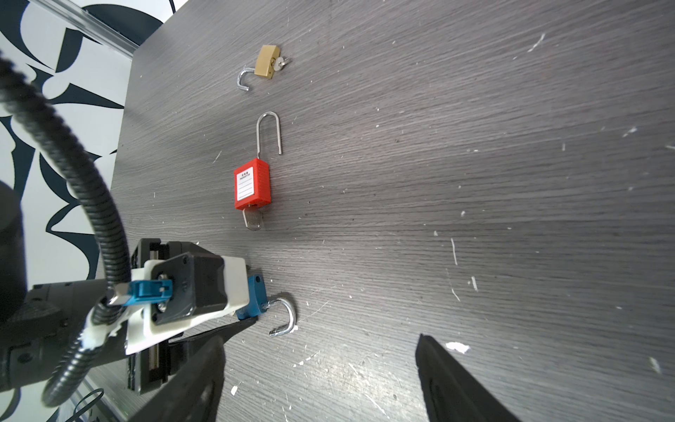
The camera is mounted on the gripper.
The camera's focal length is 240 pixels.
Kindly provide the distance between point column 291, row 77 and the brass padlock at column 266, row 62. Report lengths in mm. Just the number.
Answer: 43
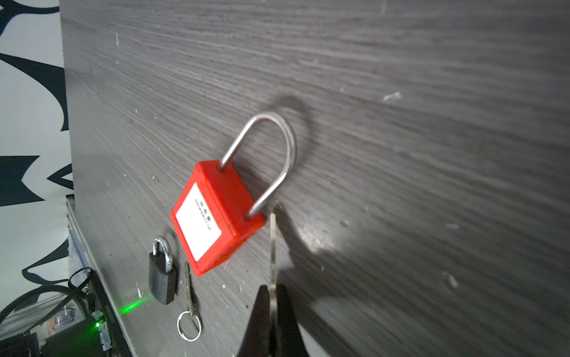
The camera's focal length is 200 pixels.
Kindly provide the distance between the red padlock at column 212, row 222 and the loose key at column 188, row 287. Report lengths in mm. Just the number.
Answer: 88
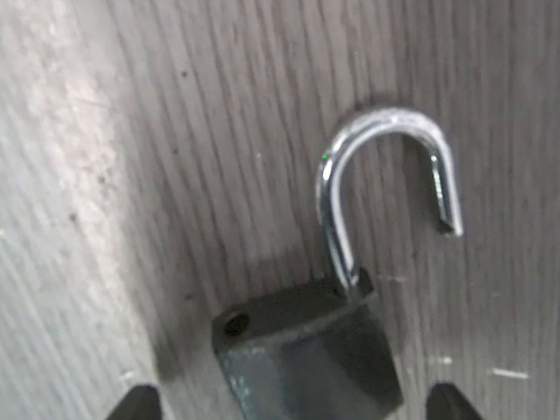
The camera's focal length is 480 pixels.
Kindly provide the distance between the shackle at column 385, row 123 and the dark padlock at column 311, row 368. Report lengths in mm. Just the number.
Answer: 44
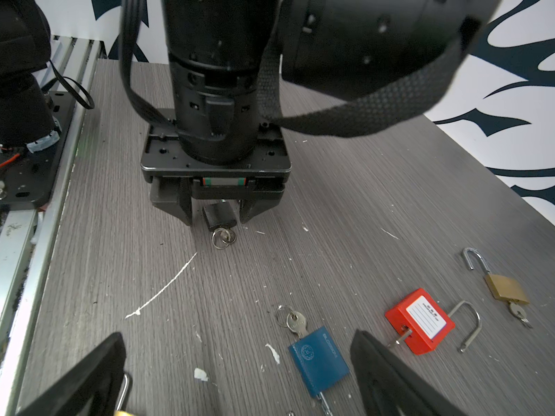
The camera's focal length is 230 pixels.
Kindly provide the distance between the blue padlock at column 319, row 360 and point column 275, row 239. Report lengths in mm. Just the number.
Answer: 116
